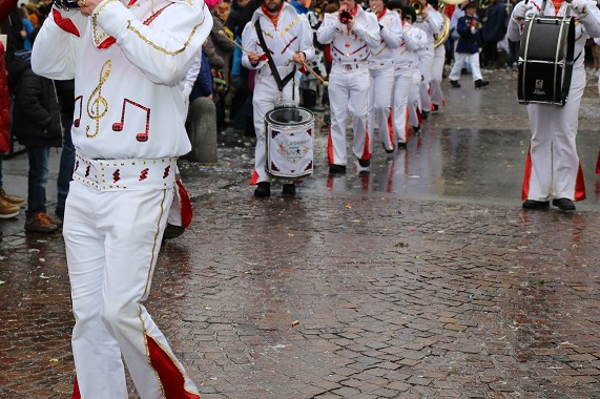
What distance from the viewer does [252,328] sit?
21.5 feet

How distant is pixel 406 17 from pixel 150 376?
13.1 metres

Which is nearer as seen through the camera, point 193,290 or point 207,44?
point 193,290

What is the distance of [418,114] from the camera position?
18.0 meters

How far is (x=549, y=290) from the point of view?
758 centimetres

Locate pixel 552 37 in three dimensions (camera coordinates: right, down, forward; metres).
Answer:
(2.24, -1.45, 10.33)

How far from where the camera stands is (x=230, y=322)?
667 centimetres

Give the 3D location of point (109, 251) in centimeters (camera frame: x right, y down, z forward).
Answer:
(-74, 20, 436)

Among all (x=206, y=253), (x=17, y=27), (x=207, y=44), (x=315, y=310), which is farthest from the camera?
(x=207, y=44)

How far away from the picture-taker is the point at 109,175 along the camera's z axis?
4.41 m

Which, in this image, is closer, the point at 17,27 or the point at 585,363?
the point at 585,363

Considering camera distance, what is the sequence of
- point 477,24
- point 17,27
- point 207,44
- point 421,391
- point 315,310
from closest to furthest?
point 421,391
point 315,310
point 17,27
point 207,44
point 477,24

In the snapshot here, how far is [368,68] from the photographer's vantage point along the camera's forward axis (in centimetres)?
1311

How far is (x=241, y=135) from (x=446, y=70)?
17.1 meters

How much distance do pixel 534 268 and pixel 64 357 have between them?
3.75m

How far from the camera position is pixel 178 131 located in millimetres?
4539

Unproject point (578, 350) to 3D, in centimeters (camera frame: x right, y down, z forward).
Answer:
(151, 82, 627)

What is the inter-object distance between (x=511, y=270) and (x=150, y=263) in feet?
14.0

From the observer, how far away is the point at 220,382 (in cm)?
560

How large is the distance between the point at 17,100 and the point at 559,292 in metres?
4.71

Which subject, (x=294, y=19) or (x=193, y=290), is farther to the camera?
(x=294, y=19)

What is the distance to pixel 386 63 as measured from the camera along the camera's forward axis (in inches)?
551

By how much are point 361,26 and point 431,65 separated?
7528 millimetres
